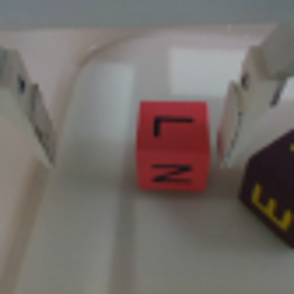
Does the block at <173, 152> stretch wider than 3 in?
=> no
